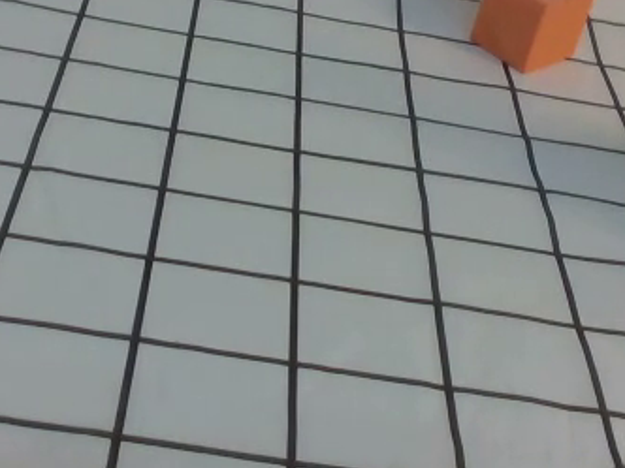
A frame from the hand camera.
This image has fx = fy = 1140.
Prompt: Quick one: the spot at (14, 119) nearer the lens than the spot at (501, 365)? (Y/N)
Response: N

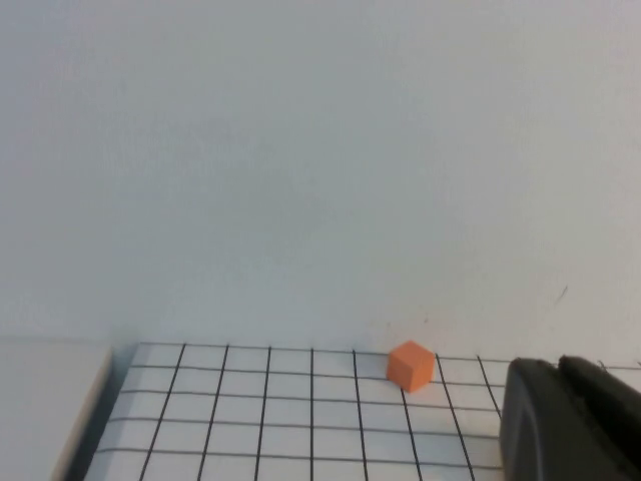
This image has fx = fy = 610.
Prompt: Quick one: the spot at (477, 375) nearer the lens than the spot at (540, 380)? (Y/N)
Response: N

